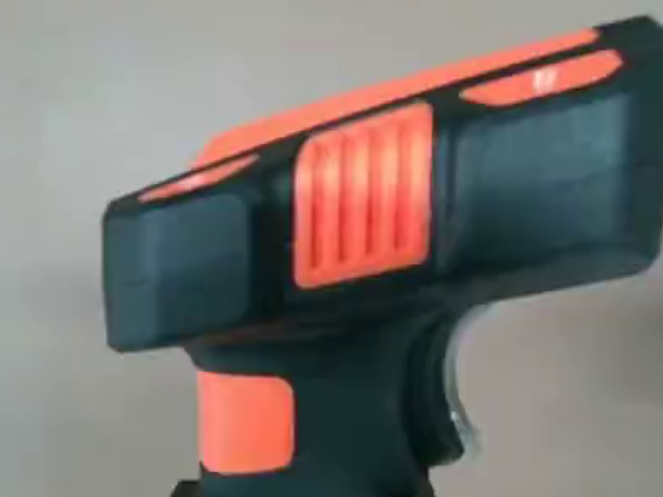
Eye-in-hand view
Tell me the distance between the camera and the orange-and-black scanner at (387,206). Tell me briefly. Estimated at 0.093 meters.
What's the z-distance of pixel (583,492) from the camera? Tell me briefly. Estimated at 0.349 meters.
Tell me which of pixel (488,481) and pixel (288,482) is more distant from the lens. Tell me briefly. Pixel (488,481) is further.
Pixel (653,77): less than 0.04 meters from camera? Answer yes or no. no
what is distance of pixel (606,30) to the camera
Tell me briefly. It's roughly 0.094 meters from the lens.
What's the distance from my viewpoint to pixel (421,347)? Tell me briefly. It's 0.119 meters away.
